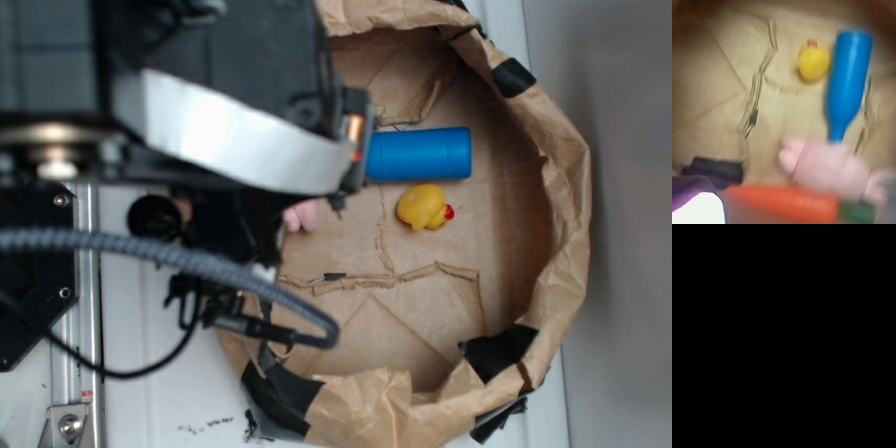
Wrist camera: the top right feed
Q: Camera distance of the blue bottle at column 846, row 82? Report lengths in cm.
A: 20.7 cm
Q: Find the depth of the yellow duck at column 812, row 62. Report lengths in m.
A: 0.217 m
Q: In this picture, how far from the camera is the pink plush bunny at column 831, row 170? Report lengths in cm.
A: 19.0 cm
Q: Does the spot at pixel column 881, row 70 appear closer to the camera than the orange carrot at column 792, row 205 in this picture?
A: nope
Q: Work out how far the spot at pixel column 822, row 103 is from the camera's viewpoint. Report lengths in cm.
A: 23.0 cm
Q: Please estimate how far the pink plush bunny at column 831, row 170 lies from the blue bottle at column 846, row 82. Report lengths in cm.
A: 7.4 cm
